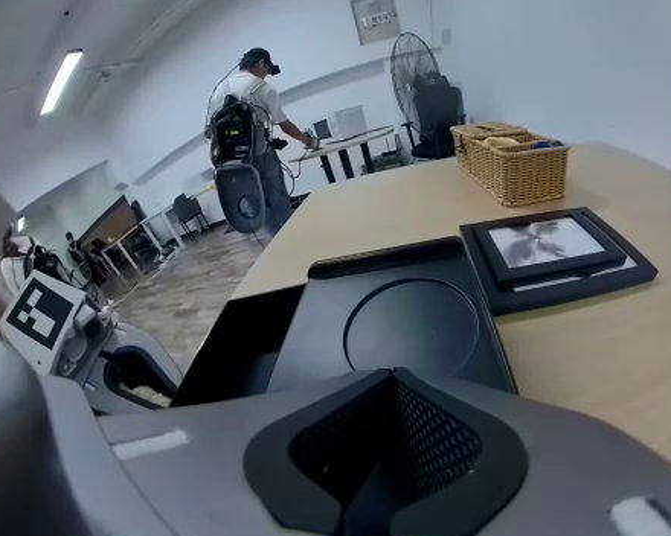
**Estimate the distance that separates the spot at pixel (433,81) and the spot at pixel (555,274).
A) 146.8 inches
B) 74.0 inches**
B)

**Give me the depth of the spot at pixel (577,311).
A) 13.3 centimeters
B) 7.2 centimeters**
A)

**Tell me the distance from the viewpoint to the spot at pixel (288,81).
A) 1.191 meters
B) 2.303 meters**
B)

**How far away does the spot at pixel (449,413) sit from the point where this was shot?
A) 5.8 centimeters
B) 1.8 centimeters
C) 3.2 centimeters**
A)

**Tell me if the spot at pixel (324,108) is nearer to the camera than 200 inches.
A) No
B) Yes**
B)

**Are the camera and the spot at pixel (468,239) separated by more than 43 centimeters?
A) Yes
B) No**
B)

